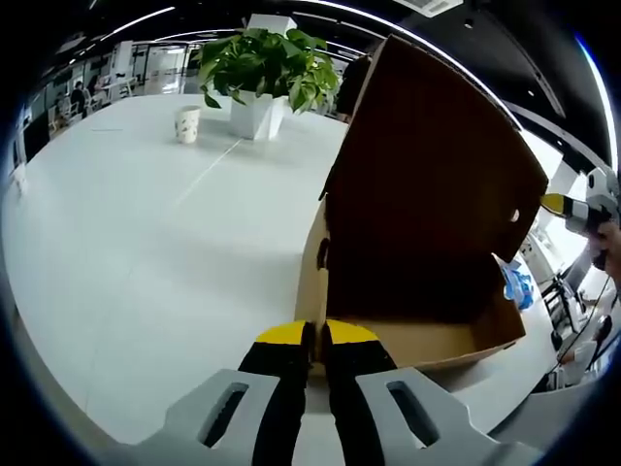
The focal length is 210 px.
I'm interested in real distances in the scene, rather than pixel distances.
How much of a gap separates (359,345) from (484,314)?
25.4 centimetres

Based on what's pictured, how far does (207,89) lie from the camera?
14.60 inches

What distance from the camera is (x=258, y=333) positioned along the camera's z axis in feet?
0.560

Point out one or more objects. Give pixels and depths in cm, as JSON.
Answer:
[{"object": "brown cardboard shoe box", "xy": [427, 223], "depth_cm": 20.3}]

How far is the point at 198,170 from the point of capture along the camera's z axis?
1.044 feet

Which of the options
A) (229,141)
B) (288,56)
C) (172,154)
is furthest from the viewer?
(229,141)

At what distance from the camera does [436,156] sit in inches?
6.39

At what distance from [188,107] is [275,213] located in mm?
370

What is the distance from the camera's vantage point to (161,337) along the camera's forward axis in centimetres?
13.0

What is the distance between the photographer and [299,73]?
1.197 ft

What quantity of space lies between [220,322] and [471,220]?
29.6 centimetres

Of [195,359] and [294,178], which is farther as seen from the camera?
[294,178]

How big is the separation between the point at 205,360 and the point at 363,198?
0.211m

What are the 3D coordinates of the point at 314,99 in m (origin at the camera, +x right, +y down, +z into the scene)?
(-0.008, -0.354, 0.471)

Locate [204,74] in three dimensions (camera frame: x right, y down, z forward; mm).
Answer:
(-275, -379, 328)

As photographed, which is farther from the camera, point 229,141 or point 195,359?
point 229,141

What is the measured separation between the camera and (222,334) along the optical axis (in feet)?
0.517

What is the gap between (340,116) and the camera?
249.8 cm
